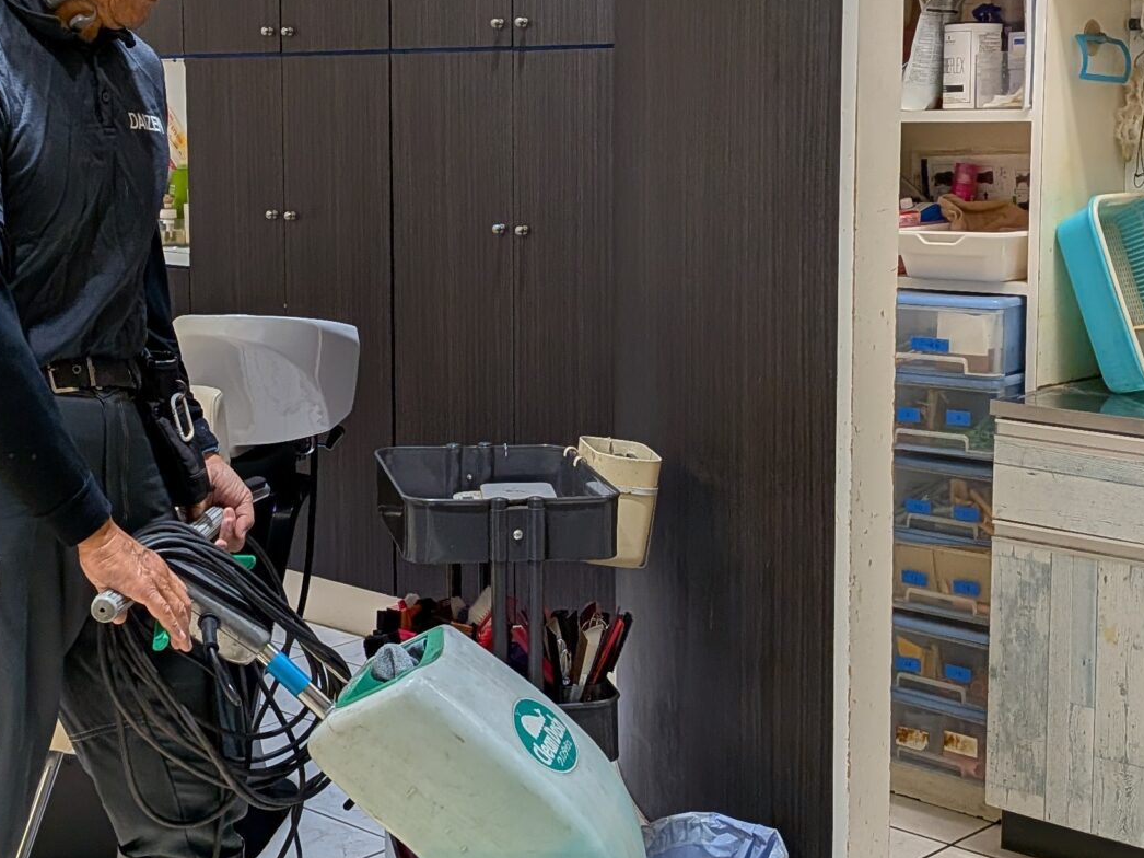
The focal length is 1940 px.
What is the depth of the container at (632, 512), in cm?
278.5
